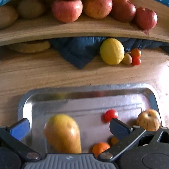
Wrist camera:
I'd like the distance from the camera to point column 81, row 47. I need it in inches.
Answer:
10.4
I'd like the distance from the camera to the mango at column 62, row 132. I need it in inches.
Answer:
6.5
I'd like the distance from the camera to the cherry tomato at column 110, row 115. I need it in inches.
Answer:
8.9
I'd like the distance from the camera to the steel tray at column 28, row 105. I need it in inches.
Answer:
8.2
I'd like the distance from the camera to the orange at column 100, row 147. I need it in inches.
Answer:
7.4
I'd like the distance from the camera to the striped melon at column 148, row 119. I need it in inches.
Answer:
8.3
